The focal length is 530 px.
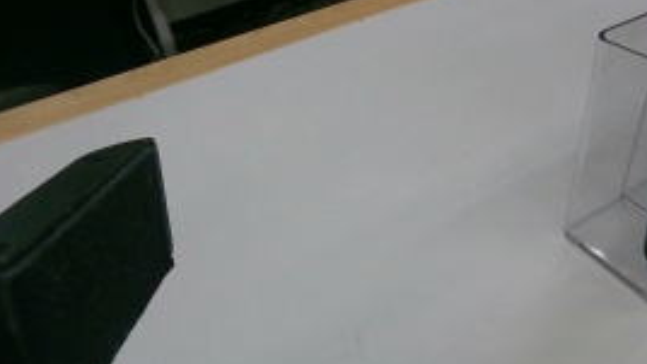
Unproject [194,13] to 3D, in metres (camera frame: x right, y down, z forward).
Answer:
(-0.427, -0.566, 1.795)

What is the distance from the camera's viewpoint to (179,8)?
176.5 centimetres

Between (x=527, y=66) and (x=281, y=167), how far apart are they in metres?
0.20

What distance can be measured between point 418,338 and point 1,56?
2071 mm

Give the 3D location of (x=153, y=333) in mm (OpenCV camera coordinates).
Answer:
(-76, 68, 242)

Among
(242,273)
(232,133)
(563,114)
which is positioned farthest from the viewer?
(232,133)

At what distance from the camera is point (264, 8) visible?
7.702 ft

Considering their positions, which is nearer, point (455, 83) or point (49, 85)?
point (455, 83)

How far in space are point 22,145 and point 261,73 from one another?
0.588ft

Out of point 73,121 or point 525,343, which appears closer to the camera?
point 525,343

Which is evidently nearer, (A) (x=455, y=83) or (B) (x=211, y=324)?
(B) (x=211, y=324)

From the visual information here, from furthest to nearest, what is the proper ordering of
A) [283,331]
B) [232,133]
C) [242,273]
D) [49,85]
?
[49,85]
[232,133]
[242,273]
[283,331]

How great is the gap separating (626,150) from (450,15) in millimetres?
303

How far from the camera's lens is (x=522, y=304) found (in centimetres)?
21.9

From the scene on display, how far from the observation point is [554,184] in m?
0.27

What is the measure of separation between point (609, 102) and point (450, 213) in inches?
4.04

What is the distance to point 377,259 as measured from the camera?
0.25 m

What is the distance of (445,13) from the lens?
0.46 m

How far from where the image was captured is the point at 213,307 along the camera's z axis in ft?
0.81

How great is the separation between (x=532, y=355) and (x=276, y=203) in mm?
156

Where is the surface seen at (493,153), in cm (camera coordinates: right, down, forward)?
(10.0, -1.7, 30.1)

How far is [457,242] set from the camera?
0.25 m

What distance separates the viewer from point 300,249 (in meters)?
0.27
